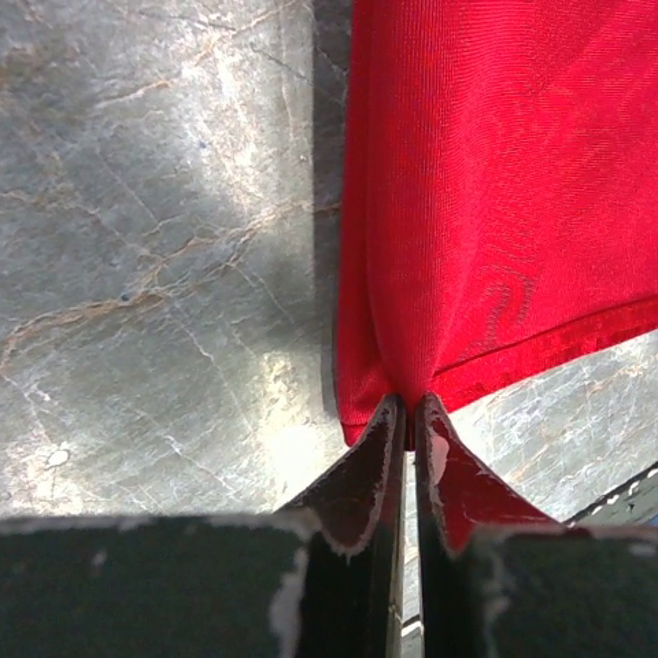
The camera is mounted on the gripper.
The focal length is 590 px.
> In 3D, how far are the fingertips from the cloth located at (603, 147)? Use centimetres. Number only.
8.8
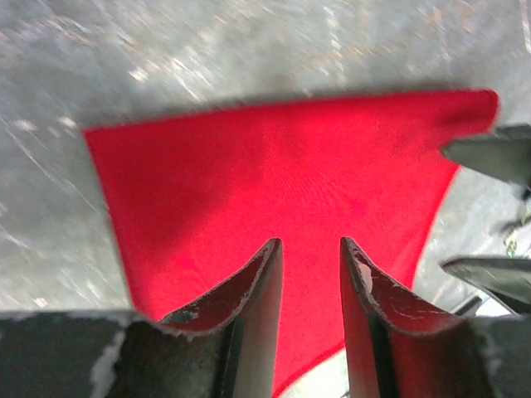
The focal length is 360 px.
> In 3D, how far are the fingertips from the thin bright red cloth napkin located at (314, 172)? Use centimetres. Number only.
5.6
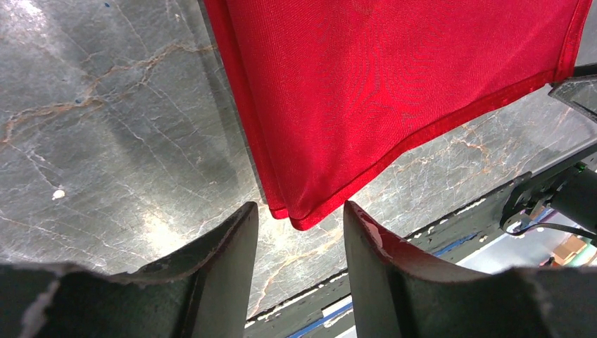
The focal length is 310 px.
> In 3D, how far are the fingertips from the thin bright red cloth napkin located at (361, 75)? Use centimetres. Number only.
7.1
